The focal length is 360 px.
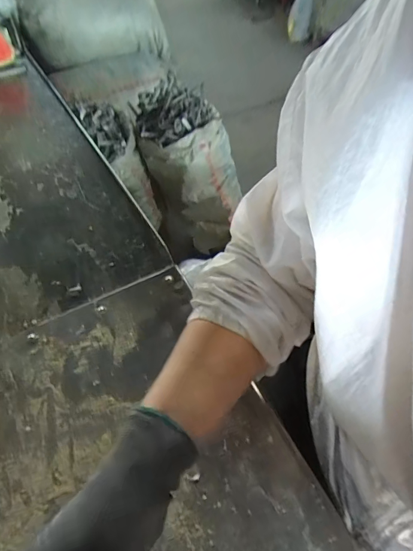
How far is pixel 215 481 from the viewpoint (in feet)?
1.069

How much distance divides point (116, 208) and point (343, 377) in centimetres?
47.6

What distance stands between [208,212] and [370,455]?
46.48 inches

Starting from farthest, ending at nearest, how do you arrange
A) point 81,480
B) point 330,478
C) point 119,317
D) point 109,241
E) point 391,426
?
point 109,241
point 119,317
point 330,478
point 81,480
point 391,426

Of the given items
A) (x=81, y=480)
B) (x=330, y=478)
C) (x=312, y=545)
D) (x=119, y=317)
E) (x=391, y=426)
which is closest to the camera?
(x=391, y=426)

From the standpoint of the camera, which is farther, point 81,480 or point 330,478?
point 330,478

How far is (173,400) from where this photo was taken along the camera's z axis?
0.268 m

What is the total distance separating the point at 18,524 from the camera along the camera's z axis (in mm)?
312

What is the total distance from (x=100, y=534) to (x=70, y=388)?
0.706ft

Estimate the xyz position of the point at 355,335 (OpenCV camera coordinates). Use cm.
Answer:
(8.2, 3.3, 20.1)

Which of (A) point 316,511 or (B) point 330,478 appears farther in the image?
(B) point 330,478

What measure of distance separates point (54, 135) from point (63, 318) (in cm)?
46.3

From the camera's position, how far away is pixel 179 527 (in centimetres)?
30.2

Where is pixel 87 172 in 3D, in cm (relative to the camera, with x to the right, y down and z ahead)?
(-21.9, -18.8, 66.9)

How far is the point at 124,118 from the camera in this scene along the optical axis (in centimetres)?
118.1

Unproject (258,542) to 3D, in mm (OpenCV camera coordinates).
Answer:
(42, 214, 293)

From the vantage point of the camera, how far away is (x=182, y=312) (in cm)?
45.3

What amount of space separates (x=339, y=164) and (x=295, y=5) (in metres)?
2.793

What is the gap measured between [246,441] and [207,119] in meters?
1.084

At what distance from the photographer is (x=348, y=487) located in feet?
1.117

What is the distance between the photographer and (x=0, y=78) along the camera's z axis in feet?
3.044

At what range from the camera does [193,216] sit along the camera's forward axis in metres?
1.343
